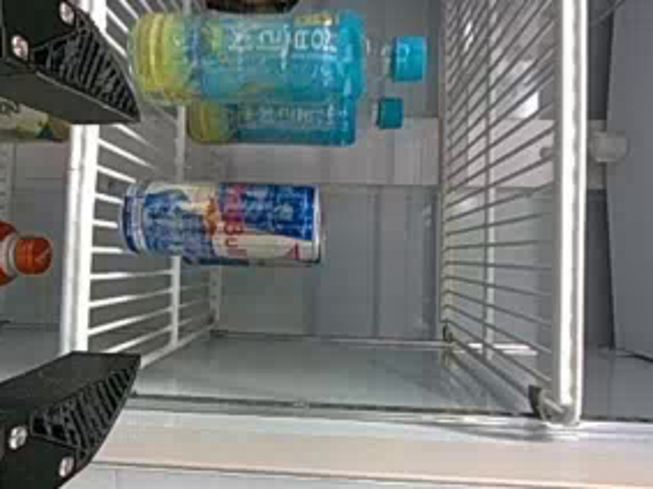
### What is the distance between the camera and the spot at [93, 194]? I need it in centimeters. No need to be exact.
Approximately 29 centimeters.

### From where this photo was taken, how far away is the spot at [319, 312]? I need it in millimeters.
It's 632 millimeters away.

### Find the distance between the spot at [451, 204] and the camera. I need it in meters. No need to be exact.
Approximately 0.58 meters.

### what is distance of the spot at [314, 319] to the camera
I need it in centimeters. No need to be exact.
Roughly 63 centimeters from the viewpoint.

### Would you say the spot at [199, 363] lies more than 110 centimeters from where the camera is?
Nope.

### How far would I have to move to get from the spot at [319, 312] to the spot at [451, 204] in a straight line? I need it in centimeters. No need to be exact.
Around 21 centimeters, point to point.

